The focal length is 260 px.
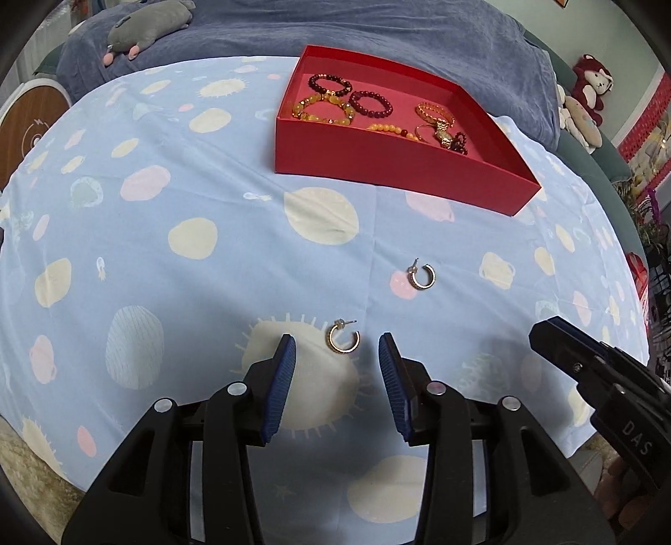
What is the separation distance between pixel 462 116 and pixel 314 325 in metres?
0.361

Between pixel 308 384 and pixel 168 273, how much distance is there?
0.339 ft

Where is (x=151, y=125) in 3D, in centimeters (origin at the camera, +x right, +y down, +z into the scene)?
(-20.0, -15.8, 19.1)

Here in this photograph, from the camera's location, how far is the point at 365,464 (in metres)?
0.105

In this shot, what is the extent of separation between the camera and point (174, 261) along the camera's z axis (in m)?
0.135

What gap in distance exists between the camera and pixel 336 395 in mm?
120

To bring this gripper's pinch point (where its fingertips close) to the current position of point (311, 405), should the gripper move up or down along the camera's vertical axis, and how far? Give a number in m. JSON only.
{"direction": "down", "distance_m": 0.031}

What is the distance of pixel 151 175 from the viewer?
162 millimetres

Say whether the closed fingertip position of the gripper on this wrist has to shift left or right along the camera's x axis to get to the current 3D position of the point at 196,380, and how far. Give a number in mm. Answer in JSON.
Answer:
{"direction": "left", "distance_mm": 71}

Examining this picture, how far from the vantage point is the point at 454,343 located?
0.146 metres

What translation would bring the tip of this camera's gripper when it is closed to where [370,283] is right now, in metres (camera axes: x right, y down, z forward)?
(0.021, -0.028, 0.024)

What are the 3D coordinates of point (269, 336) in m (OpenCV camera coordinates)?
(-0.034, 0.033, 0.128)

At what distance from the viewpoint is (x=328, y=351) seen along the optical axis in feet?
0.430

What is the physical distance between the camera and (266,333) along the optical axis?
12.9 centimetres

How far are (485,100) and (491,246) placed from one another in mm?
937

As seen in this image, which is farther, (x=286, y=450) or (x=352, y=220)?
(x=352, y=220)

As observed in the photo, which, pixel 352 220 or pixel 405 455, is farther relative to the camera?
pixel 352 220

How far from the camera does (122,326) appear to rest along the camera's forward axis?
0.359 ft

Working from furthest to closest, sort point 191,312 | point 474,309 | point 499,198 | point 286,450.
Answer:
point 499,198 → point 474,309 → point 191,312 → point 286,450

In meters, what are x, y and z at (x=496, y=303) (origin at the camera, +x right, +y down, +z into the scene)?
(0.121, 0.023, 0.167)

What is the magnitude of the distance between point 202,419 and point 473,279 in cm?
18.4

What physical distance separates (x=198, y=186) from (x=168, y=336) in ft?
0.364

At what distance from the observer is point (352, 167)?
18.0 centimetres

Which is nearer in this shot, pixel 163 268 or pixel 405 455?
pixel 405 455

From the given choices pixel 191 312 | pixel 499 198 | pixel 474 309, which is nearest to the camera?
pixel 191 312

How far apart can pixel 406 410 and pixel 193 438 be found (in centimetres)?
7.1

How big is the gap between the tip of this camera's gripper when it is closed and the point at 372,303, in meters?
0.033
